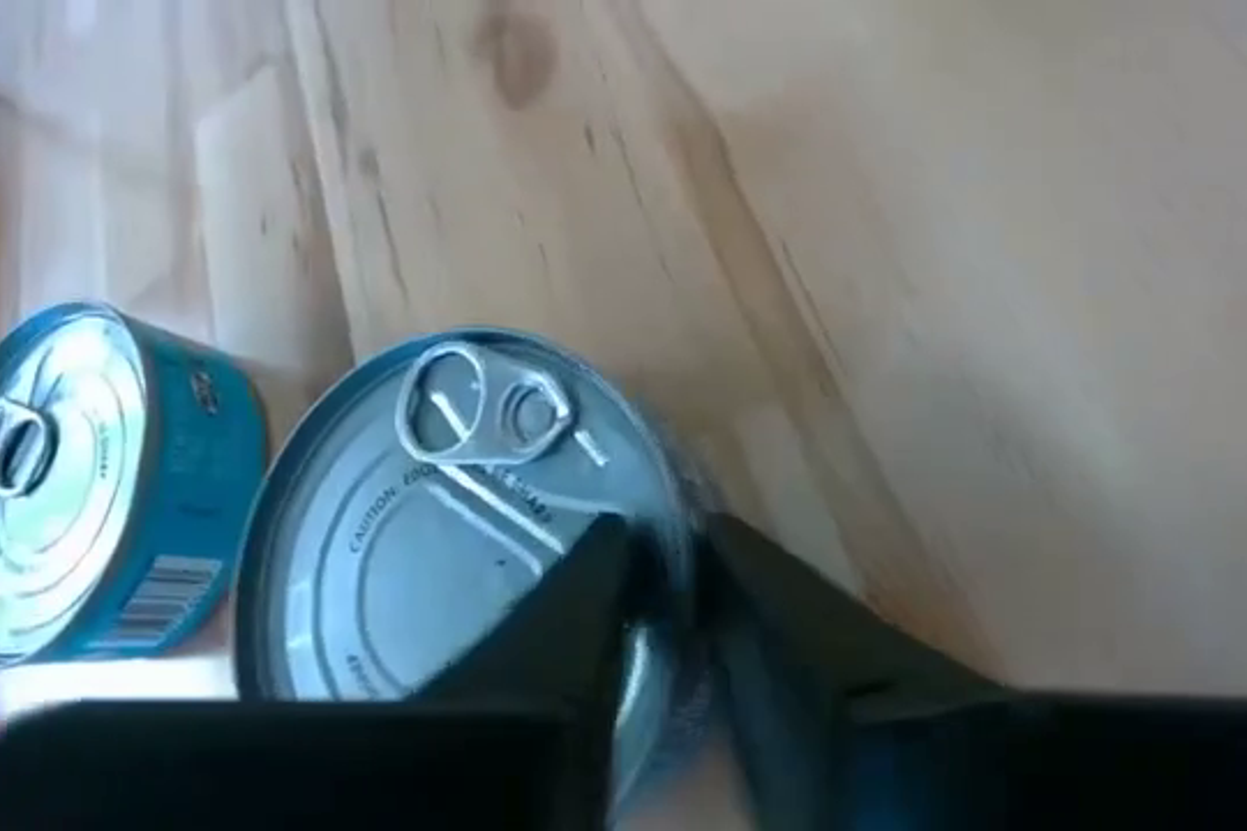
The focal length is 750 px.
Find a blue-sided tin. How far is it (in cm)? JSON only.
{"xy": [98, 465], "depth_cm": 14.1}
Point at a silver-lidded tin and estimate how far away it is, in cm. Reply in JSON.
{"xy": [472, 446], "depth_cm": 10.9}
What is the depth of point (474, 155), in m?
0.155
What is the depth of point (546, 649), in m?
0.066
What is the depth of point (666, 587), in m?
0.096
